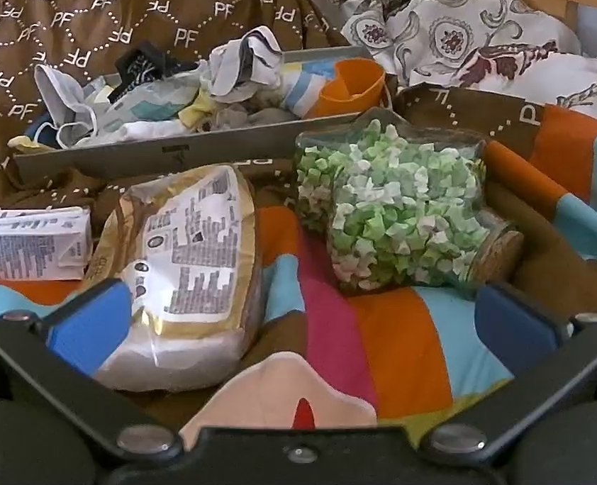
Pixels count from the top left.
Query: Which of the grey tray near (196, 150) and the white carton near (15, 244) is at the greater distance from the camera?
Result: The grey tray.
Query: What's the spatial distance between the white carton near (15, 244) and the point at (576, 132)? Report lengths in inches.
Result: 21.5 inches.
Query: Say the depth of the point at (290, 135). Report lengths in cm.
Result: 53.0 centimeters.
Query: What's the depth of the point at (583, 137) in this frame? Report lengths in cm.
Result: 47.3 centimeters.
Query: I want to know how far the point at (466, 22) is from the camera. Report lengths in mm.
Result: 846 millimeters.
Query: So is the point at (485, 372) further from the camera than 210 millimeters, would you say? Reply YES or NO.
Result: YES.
